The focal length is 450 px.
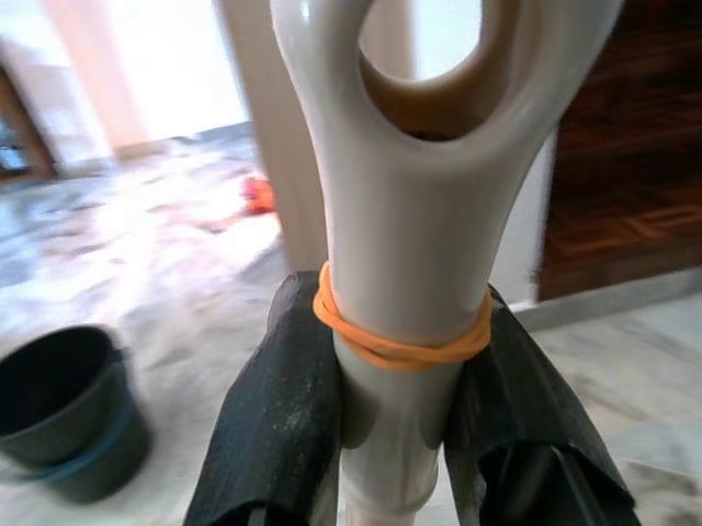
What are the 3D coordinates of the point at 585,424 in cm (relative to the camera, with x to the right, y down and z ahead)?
(3.3, 2.3, 6.4)

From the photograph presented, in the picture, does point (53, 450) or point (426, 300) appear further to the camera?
point (53, 450)

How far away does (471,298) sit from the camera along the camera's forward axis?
0.058 meters

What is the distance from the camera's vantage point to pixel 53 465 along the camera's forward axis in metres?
0.809

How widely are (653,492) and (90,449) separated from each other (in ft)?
3.321

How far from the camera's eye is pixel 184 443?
3.172 feet

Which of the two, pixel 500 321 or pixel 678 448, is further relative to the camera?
pixel 678 448

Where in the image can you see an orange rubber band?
[406, 354]

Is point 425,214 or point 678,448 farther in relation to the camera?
point 678,448

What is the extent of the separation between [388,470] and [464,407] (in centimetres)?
2.3

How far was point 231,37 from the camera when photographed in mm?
1019

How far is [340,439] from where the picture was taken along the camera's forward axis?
64 mm

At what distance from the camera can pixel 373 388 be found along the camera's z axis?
0.209 ft

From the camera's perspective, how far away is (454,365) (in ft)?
0.208

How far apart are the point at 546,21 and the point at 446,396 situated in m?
0.052

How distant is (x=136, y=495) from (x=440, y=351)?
1.042m

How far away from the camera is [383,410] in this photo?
0.219 ft

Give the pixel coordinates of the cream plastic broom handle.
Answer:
(410,252)

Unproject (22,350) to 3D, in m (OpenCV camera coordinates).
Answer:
(-0.677, 0.179, 0.909)
